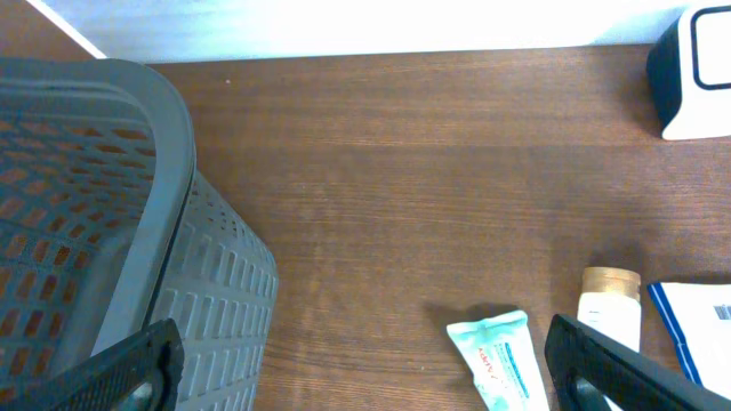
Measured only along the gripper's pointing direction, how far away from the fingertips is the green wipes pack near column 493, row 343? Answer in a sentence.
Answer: That'd be 19.5 centimeters.
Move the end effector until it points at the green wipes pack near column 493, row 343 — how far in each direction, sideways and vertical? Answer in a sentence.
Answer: It needs 12.4 centimeters right and 20.7 centimeters down.
